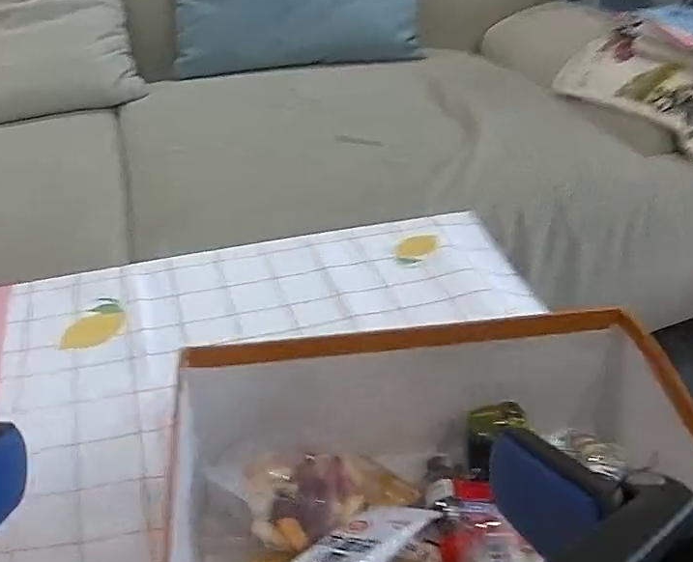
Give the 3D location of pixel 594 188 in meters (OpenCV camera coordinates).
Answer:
(0.335, -0.121, 0.929)

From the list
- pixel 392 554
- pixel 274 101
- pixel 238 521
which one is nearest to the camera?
pixel 392 554

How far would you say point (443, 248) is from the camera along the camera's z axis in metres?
0.754

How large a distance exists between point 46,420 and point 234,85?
775 millimetres

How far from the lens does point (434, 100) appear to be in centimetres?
106.8

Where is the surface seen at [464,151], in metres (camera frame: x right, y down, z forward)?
(0.156, -0.168, 0.932)

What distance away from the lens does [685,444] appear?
1.266 feet

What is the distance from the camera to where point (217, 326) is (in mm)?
640

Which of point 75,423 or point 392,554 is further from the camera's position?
point 75,423

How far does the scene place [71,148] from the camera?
0.977 m

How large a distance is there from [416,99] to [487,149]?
19.5 centimetres

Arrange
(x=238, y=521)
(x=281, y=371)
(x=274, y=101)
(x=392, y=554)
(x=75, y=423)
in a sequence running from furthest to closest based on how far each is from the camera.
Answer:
(x=274, y=101)
(x=75, y=423)
(x=281, y=371)
(x=238, y=521)
(x=392, y=554)

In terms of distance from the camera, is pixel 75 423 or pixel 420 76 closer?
pixel 75 423

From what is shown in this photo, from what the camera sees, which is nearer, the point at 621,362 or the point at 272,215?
the point at 621,362

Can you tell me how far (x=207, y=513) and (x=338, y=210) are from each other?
476 mm

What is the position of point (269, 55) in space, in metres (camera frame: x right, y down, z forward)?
(-0.131, -0.396, 1.227)

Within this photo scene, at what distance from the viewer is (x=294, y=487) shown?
403mm

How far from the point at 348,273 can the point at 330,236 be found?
0.077 metres

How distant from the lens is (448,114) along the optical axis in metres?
1.025

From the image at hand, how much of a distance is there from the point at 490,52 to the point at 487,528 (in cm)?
122.6

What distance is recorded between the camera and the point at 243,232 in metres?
0.802

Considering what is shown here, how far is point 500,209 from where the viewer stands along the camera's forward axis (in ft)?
2.906

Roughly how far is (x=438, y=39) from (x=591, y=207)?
0.665 m
